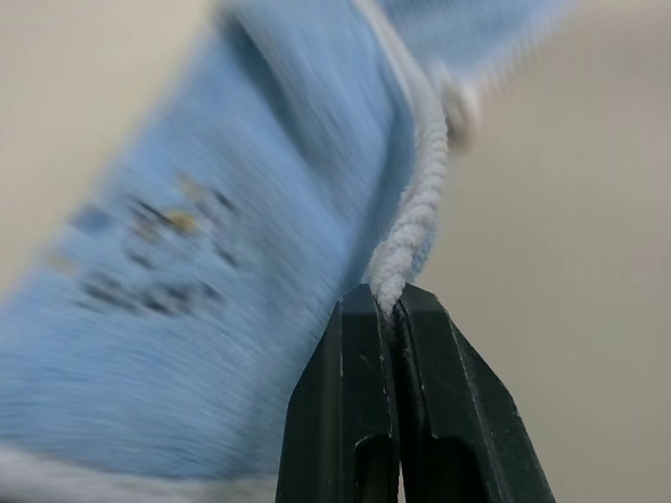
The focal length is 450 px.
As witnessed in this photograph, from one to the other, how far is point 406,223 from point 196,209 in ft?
0.218

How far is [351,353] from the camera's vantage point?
0.068m

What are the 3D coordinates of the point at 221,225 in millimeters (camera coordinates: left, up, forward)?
(33, 7, 130)

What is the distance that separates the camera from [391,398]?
62 mm

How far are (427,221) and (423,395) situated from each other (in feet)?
0.175

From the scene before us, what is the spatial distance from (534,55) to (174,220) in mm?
165

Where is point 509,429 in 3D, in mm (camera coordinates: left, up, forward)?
(-24, -24, 60)

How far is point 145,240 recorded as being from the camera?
0.130m

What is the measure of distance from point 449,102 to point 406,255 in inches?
3.41

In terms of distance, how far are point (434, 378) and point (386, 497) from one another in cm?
1.7

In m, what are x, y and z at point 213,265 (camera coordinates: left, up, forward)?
(0.033, -0.004, 0.124)

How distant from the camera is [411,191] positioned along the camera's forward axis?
11.5 centimetres

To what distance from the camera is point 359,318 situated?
0.075m

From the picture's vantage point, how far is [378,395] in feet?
0.204

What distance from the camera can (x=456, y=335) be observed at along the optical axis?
7.2 centimetres

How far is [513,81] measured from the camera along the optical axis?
7.12 inches

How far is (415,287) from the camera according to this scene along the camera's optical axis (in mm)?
87
